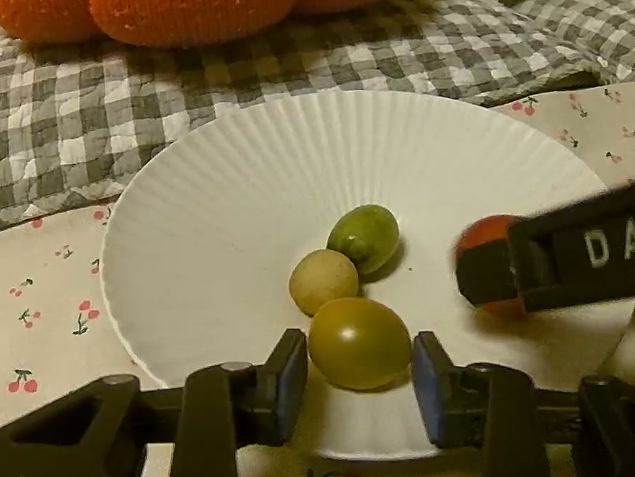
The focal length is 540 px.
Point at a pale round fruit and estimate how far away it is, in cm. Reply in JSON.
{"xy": [324, 280], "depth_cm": 19.9}
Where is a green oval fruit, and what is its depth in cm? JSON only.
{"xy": [363, 238], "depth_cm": 21.7}
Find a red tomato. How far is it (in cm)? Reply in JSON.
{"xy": [481, 238], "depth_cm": 17.3}
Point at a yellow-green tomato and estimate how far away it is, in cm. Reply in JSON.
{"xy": [359, 342], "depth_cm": 14.8}
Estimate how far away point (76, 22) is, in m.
0.27
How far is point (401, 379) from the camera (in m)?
0.16
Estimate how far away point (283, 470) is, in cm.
15.8
